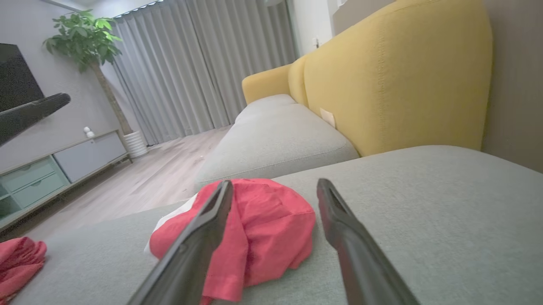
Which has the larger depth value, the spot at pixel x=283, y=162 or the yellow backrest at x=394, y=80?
The spot at pixel x=283, y=162

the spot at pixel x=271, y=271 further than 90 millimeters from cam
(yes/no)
Yes

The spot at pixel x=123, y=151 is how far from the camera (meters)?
2.770 meters

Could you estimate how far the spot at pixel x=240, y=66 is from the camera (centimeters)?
350.2 centimeters

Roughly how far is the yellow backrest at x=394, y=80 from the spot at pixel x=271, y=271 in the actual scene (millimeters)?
518 millimeters

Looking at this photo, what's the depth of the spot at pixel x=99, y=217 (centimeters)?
147.0 centimeters

